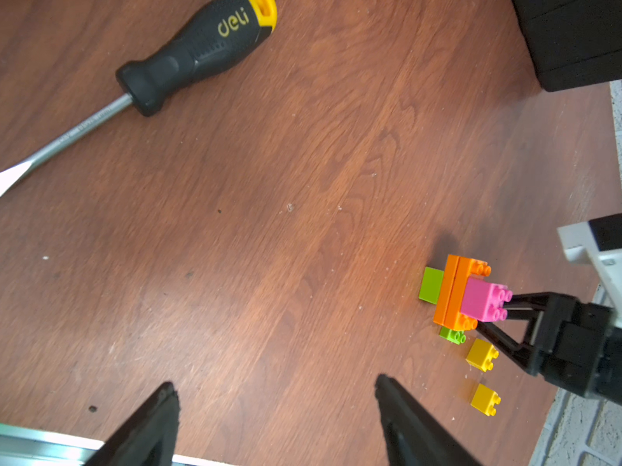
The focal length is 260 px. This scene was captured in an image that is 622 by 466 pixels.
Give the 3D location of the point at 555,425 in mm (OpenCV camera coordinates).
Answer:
(520, 388, 618)

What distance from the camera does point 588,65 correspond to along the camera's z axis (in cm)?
33.4

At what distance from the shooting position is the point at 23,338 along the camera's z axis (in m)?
0.111

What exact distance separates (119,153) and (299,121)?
0.367ft

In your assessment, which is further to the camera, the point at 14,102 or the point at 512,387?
the point at 512,387

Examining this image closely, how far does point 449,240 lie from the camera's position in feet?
0.992

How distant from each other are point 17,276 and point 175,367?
9.3 cm

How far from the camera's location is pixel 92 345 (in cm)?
12.8

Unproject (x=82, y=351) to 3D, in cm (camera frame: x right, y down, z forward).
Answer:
(-12.3, 6.0, 12.6)

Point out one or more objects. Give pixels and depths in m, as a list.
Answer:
- black-handled screwdriver (155, 88): 0.115 m

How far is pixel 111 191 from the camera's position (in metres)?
0.125

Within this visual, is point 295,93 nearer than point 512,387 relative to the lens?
Yes

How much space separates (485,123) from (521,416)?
0.490 metres

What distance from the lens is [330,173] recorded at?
0.665 ft

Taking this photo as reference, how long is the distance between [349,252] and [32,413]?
0.709ft

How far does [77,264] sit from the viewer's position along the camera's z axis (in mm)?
120

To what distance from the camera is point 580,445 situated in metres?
0.593
